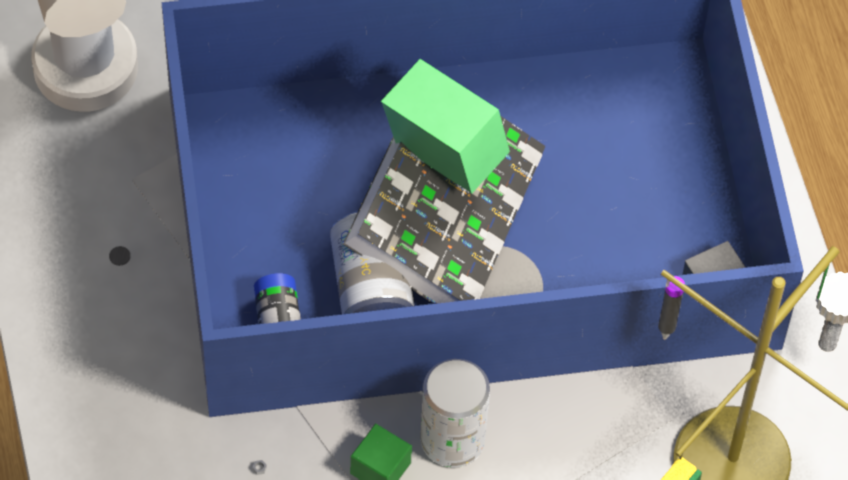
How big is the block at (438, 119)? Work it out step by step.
Actual size ≈ 13.5 cm
Endpoints: (392, 89), (500, 161)
Size in pixels = √((500 − 392)² + (161 − 89)²) = 130 px
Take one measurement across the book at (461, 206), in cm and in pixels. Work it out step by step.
Actual size ≈ 15.3 cm
Endpoints: (378, 168), (509, 229)
Size in pixels = √((509 − 378)² + (229 − 168)²) = 145 px
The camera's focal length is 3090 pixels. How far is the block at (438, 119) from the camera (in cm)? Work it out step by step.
Depth = focal length × actual size / size in pixels = 3090 × 13.5 / 130 = 320.9 cm
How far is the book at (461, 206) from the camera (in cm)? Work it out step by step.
Depth = focal length × actual size / size in pixels = 3090 × 15.3 / 145 = 326.0 cm
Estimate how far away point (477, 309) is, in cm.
303.9
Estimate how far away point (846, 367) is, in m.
3.208
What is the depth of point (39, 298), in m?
3.224
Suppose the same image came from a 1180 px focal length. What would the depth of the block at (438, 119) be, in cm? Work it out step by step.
Depth = focal length × actual size / size in pixels = 1180 × 13.5 / 130 = 122.5 cm
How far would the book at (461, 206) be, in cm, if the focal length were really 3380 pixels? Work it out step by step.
Depth = focal length × actual size / size in pixels = 3380 × 15.3 / 145 = 356.6 cm
